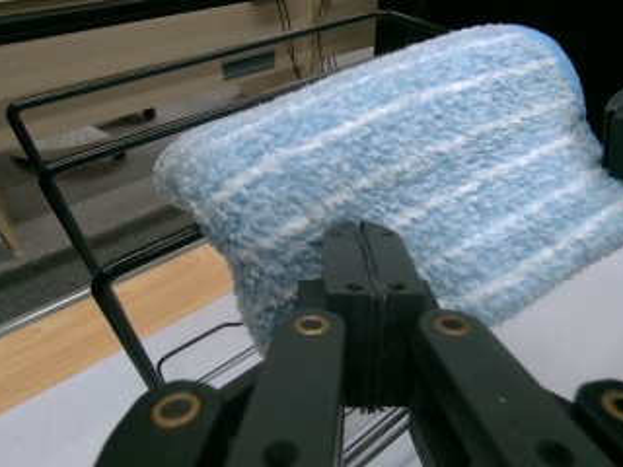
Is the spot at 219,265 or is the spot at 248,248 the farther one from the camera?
The spot at 219,265.

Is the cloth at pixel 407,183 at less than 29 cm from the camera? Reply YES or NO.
YES.

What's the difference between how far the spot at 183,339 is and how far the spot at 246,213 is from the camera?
Approx. 28.3 cm.

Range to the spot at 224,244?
Approx. 10.1 cm.

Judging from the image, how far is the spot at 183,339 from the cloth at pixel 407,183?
Approx. 32.4 cm.

